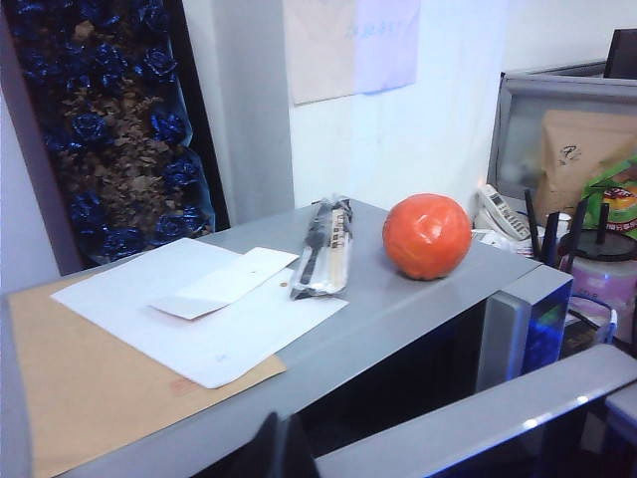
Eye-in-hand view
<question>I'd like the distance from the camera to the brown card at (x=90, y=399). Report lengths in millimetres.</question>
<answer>274 millimetres</answer>
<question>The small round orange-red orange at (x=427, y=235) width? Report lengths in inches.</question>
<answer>3.0 inches</answer>
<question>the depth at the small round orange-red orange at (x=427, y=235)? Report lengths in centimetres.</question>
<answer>36.7 centimetres</answer>
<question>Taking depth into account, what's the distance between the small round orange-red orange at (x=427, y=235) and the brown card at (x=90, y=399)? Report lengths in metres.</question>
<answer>0.263 metres</answer>
